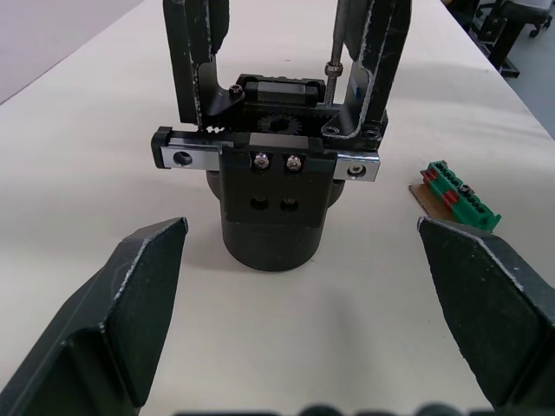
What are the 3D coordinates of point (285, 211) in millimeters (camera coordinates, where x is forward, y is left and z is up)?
(113, -3, -2)

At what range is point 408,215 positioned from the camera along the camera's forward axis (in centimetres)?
18.0

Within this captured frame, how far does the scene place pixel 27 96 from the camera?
0.832 feet

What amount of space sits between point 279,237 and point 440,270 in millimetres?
59

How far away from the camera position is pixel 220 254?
6.18 inches

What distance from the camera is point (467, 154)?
0.726 ft

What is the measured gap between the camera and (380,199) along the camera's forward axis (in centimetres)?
18.8

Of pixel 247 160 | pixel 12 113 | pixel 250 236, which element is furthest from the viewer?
pixel 12 113

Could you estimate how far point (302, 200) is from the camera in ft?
0.358

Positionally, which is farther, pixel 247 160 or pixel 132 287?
pixel 247 160

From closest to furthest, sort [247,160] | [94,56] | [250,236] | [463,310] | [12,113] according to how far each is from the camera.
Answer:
[463,310] → [247,160] → [250,236] → [12,113] → [94,56]

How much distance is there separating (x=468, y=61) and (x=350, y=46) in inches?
12.17

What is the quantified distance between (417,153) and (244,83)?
13.5cm

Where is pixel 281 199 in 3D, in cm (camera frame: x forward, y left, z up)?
(10.9, -0.1, 0.2)

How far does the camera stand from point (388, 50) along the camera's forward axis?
0.090 meters

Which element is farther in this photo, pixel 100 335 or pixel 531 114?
pixel 531 114

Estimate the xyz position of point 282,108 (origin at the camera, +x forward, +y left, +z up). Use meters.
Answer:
(0.130, -0.002, 0.037)

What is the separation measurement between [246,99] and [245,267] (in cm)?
7.1

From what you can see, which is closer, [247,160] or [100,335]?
[100,335]

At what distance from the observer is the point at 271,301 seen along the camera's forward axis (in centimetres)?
14.1

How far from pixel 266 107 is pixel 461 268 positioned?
8.6cm

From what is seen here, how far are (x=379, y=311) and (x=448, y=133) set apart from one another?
158 mm

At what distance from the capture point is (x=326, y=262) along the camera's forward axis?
15.6 cm
